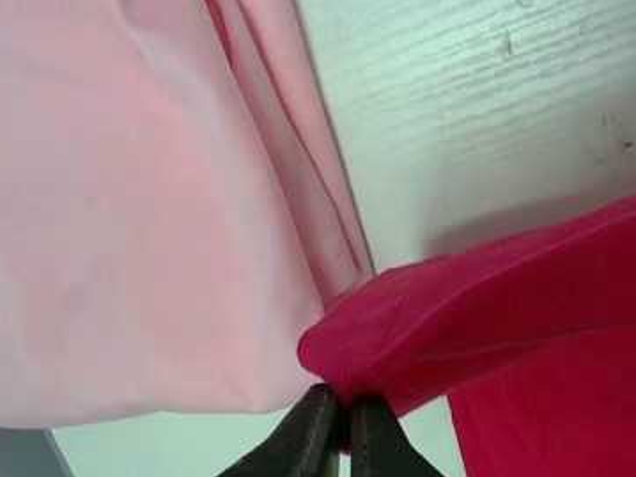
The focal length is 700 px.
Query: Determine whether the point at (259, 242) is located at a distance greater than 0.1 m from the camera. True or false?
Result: true
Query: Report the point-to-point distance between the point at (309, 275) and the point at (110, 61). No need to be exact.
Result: 0.10 m
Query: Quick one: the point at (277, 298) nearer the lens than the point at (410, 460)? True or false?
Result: false
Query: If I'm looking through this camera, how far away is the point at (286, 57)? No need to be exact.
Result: Maybe 0.23 m.
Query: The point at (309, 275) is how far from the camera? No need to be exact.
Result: That's 0.22 m.
